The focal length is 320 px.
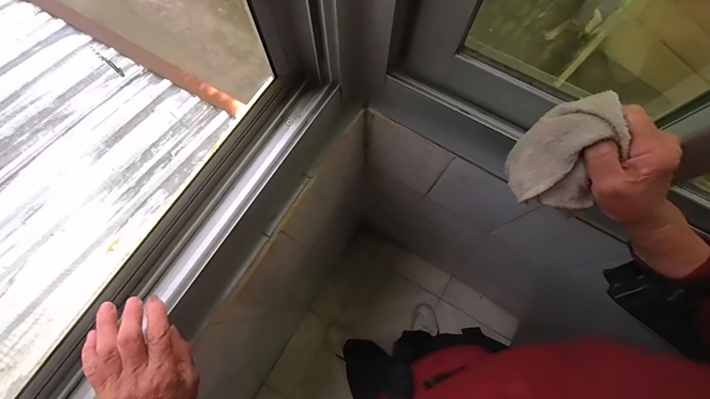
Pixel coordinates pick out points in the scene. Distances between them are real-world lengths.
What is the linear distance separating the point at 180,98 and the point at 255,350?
6.013 ft

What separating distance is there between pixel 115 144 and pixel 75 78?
0.500 meters

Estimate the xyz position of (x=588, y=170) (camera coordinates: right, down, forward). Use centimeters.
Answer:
(21.1, -2.6, 29.3)

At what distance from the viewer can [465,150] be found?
0.491m

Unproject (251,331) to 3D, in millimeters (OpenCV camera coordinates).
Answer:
(-379, 485, 1189)

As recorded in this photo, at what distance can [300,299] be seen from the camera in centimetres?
125.3

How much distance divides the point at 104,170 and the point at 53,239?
0.466 m

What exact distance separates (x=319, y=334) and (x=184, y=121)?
168.6 centimetres

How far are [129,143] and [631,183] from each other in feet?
8.179

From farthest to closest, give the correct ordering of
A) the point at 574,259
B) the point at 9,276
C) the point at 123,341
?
the point at 9,276, the point at 574,259, the point at 123,341

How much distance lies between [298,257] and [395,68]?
2.864 ft

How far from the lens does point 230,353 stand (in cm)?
114.9

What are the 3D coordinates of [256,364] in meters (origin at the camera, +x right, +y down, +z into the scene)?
(-0.363, 0.607, 1.193)

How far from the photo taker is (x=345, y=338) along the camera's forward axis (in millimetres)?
1273

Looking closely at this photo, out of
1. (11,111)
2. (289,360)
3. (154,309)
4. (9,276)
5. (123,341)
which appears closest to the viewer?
(123,341)

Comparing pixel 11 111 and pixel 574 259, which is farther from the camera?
pixel 11 111

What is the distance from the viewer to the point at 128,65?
2274mm

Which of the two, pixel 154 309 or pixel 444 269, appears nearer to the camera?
pixel 154 309

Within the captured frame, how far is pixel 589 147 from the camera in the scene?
0.282 metres

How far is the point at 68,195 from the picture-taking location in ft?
6.323

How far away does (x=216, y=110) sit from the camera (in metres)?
2.217

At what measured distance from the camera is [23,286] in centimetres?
170.4
